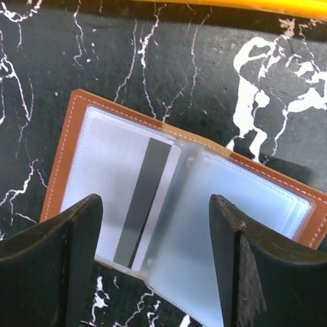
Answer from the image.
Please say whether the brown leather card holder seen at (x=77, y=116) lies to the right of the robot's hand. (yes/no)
No
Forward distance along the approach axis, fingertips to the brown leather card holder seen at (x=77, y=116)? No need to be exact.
About 5 cm, forward only.
